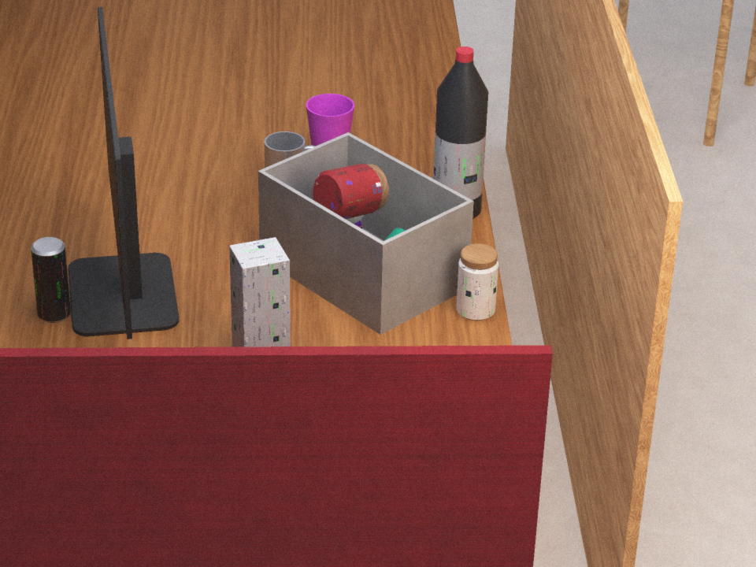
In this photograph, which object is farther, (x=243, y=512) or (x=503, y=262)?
(x=503, y=262)

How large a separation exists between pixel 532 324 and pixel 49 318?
1.438 m

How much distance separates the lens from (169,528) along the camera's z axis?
2686mm

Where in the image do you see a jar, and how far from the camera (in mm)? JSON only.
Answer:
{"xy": [352, 190], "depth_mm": 2969}

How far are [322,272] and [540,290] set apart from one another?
1.168 m

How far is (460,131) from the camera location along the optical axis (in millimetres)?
3134

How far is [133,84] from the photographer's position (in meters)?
3.634

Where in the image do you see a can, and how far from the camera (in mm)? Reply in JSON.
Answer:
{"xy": [50, 279], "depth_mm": 2899}

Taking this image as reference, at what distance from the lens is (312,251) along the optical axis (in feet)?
9.832

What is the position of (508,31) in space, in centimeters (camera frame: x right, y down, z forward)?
(37.6, -72.8, 531.5)

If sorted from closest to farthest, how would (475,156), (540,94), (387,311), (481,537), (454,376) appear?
1. (454,376)
2. (481,537)
3. (387,311)
4. (475,156)
5. (540,94)

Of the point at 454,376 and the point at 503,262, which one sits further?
the point at 503,262

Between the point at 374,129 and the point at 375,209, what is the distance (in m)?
0.508

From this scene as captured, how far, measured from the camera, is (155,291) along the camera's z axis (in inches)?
118.55

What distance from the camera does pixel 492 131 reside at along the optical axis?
4814 mm

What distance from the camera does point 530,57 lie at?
4.238 m

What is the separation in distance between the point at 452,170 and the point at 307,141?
0.391 m

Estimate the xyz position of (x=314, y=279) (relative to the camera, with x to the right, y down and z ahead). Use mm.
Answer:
(-104, -7, 3021)

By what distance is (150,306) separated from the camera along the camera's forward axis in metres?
2.975
